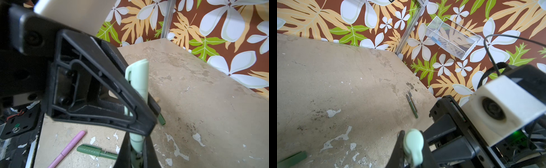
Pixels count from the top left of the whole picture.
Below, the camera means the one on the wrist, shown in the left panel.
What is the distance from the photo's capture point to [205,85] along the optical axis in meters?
0.38

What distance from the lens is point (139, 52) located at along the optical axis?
55.8cm

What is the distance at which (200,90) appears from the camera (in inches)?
14.18

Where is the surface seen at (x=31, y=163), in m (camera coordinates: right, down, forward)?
(-0.233, 0.168, 0.214)

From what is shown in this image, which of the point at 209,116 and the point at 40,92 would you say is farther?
the point at 209,116

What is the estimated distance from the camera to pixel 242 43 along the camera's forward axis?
0.38 m

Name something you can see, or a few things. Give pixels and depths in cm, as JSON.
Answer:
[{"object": "mint cap", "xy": [138, 75], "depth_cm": 6.4}, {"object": "barrel", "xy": [136, 142], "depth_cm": 7.4}]

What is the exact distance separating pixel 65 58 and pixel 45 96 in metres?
0.04

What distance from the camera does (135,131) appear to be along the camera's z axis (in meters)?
0.06

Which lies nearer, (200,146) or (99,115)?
(99,115)

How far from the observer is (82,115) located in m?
0.07

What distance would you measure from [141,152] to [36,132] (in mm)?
337

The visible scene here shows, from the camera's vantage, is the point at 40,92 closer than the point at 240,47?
Yes

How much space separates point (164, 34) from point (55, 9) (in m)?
0.78

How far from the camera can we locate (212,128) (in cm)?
26.4

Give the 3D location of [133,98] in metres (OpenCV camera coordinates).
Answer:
(0.000, 0.009, 0.060)

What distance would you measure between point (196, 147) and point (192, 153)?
0.059 ft

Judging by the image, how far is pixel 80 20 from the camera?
82mm
